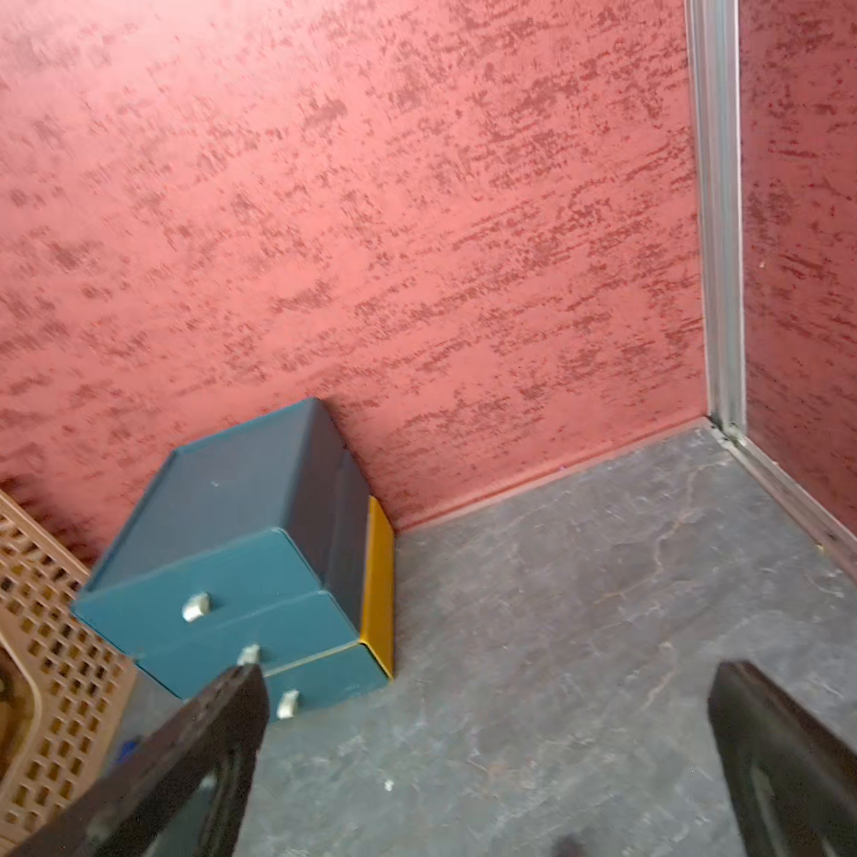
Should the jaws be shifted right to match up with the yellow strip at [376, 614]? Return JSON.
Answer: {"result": false}
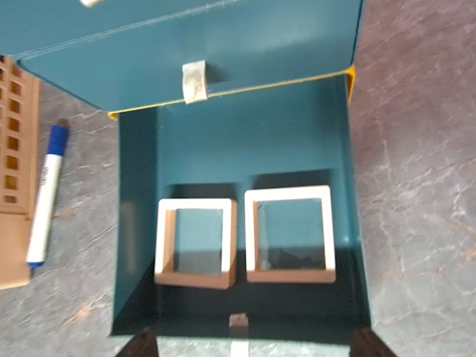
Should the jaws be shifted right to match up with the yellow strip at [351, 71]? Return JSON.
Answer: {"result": true}
